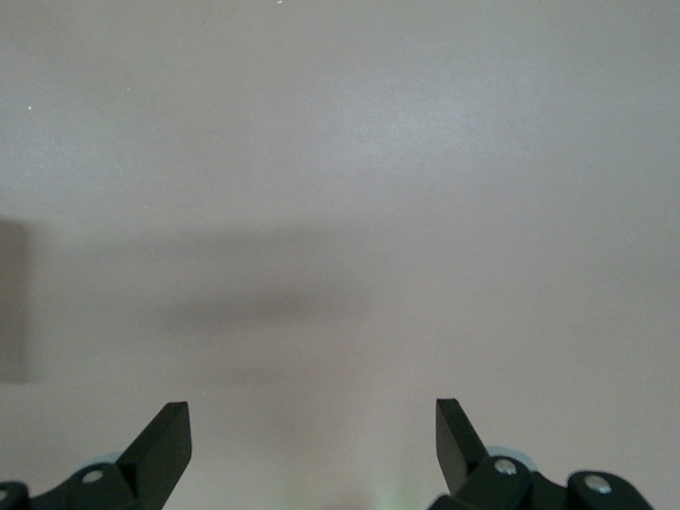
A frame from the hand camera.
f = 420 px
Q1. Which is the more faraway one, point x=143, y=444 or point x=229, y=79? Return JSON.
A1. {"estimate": "point x=229, y=79"}

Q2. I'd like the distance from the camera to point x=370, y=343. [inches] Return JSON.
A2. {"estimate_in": 24.4}

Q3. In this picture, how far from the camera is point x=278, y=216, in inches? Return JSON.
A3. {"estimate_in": 23.0}

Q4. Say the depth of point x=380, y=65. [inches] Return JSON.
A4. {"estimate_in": 21.3}

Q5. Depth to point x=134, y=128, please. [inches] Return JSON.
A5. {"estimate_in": 22.3}

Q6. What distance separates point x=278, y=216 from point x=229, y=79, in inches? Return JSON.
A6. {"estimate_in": 7.5}

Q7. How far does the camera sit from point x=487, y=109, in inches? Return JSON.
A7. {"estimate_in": 21.5}

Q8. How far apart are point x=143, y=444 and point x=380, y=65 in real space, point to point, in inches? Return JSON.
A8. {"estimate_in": 20.8}

